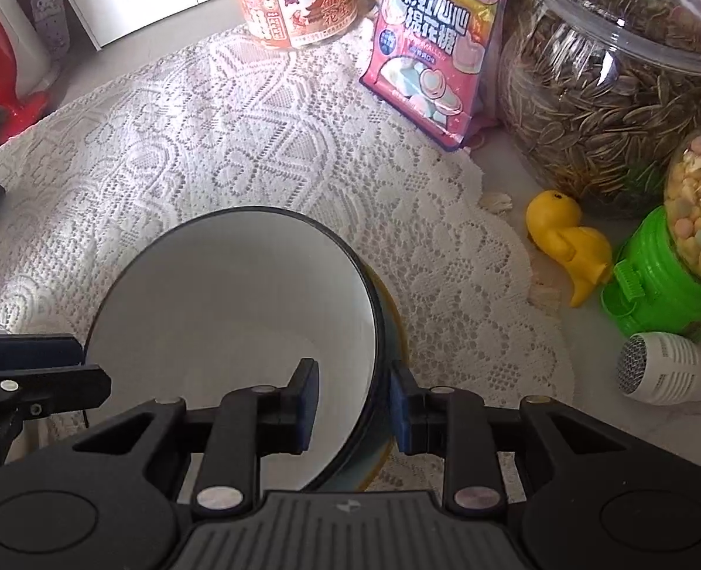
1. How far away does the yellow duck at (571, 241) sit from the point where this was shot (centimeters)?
23.2
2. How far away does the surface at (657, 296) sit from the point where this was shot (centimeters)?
19.7
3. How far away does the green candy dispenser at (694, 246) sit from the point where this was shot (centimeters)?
15.7
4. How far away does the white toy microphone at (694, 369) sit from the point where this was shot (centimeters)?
18.1
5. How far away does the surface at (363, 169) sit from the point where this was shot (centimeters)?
31.3
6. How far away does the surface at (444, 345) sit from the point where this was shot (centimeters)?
24.6
